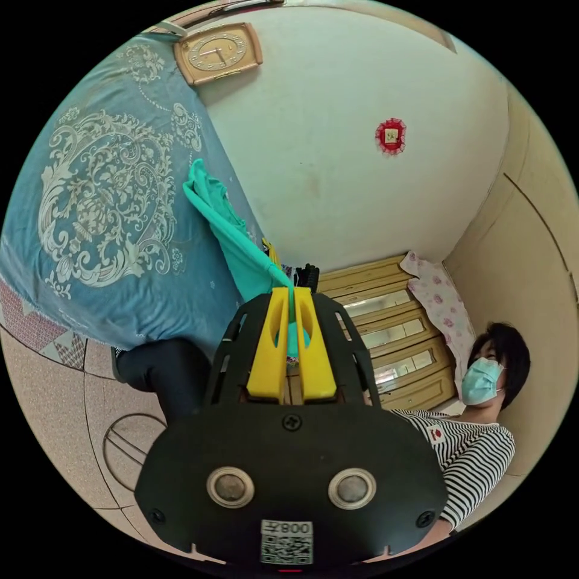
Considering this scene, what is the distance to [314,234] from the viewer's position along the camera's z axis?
1488 millimetres

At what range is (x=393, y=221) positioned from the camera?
4.623 ft

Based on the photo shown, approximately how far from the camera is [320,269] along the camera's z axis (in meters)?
2.007

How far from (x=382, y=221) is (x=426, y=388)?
5.769ft

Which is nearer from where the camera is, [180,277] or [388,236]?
[180,277]

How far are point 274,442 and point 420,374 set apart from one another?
6.601 feet

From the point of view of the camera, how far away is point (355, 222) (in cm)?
140.6

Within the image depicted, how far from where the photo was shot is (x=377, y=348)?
1564mm

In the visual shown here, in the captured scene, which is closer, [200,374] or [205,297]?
[200,374]

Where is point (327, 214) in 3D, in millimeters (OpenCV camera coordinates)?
(302, -659, 1293)

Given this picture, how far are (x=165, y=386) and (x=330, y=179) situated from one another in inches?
53.15

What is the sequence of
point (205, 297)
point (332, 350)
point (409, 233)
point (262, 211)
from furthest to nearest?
point (409, 233)
point (262, 211)
point (205, 297)
point (332, 350)

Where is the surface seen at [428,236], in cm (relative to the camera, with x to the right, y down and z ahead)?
(173.4, -72.6, 162.8)

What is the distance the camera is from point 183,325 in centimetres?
32.2

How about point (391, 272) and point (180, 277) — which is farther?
point (391, 272)

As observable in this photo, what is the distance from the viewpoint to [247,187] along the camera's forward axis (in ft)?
3.184

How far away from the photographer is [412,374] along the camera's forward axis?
134.7 centimetres

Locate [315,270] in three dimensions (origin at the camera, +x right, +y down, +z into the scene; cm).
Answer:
(22.3, -21.5, 152.8)

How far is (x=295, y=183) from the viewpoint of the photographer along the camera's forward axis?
100.9cm

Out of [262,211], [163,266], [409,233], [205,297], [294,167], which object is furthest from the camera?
[409,233]

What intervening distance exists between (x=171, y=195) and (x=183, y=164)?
0.537 ft

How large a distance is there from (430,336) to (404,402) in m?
0.764

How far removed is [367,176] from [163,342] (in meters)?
1.453
